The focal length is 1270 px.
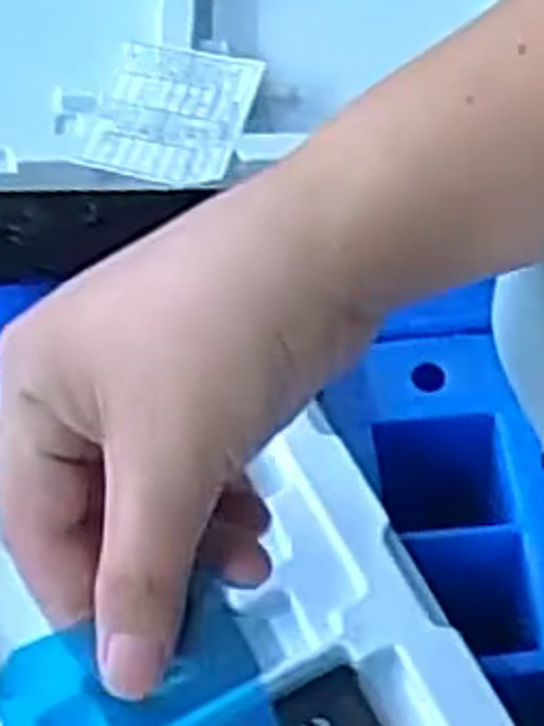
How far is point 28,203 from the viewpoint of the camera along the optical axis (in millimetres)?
430

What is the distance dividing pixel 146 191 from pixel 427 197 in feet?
0.56

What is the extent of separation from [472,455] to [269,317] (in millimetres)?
172

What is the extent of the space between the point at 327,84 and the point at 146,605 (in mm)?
217

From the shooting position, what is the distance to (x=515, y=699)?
374 mm

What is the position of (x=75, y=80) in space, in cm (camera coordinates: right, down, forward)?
(-6.8, -9.9, 44.1)

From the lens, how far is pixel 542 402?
1.120 feet

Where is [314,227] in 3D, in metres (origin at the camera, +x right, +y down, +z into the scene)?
(0.009, -0.029, 0.272)

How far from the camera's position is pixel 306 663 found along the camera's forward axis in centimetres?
37.0

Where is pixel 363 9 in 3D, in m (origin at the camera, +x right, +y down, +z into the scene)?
(0.035, -0.136, 0.477)

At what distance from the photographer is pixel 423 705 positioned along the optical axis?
368 mm

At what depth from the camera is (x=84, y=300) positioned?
0.955 feet

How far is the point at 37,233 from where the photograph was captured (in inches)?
17.06

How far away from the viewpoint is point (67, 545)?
306 millimetres

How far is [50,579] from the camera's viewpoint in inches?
12.00
